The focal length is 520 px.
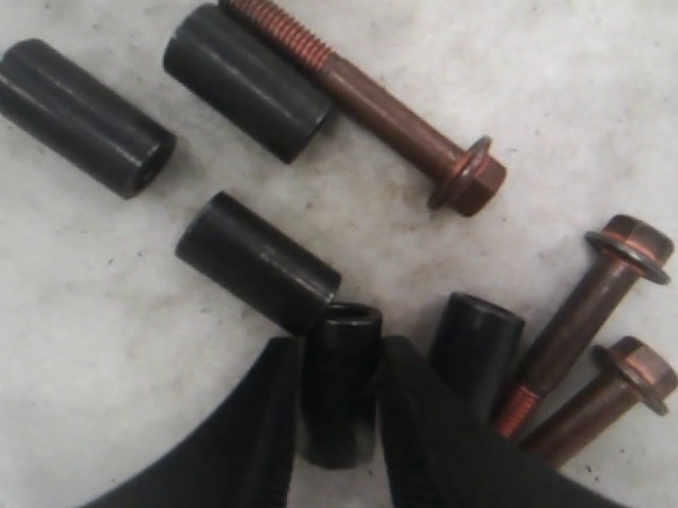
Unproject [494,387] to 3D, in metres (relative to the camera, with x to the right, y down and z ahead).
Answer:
(0.034, 0.035, 0.116)

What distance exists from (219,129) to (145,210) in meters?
0.03

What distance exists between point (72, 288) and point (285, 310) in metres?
0.05

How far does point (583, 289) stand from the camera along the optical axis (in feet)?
0.39

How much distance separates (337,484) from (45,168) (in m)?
0.10

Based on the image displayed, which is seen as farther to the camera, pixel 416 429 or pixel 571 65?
pixel 571 65

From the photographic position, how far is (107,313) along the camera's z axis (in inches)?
4.72

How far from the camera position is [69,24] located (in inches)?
4.49

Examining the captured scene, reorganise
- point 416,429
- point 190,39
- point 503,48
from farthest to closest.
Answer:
1. point 503,48
2. point 190,39
3. point 416,429

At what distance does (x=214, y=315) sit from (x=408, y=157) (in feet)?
0.19

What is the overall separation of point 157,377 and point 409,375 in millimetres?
62

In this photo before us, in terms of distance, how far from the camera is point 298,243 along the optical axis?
11.5 centimetres

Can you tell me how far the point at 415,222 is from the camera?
125 mm

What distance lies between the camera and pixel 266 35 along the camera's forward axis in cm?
11.1

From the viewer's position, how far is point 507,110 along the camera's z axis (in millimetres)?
126

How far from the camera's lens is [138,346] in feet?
0.40

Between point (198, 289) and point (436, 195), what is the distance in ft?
0.19

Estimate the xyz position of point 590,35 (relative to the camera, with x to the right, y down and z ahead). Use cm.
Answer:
(6.0, -4.7, 12.6)

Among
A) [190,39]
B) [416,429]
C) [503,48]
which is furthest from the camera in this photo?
[503,48]

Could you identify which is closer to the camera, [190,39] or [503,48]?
[190,39]

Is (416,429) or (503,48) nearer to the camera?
(416,429)

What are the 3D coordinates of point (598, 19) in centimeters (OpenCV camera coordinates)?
(6.2, -5.1, 12.6)

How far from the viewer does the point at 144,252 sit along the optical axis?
0.12 metres
